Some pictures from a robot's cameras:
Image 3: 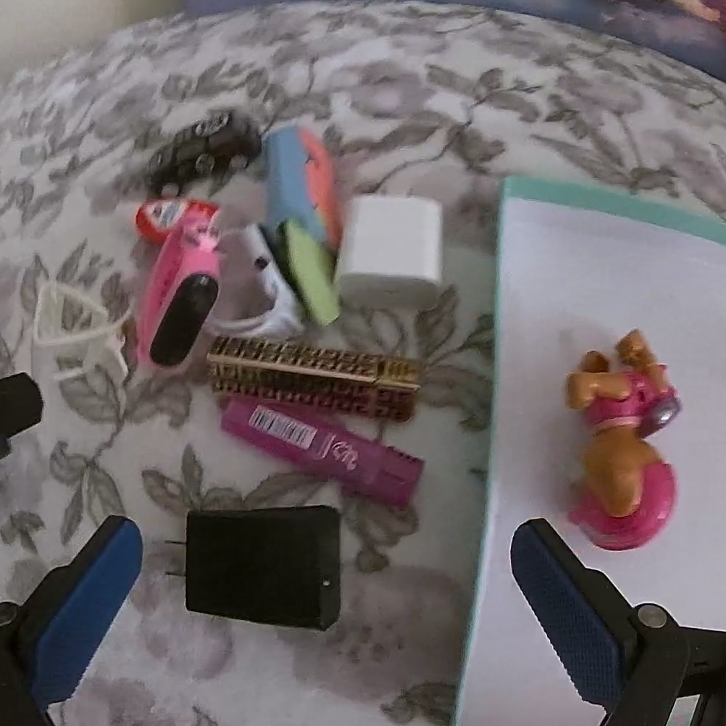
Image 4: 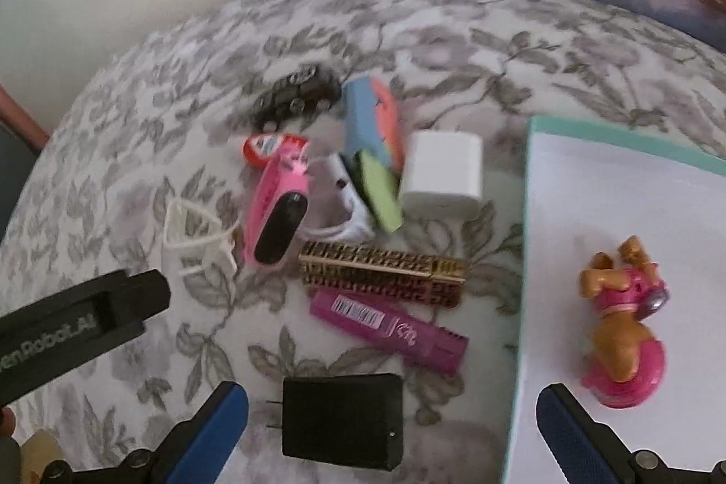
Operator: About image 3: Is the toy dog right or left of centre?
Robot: Right.
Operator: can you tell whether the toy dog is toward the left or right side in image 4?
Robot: Right.
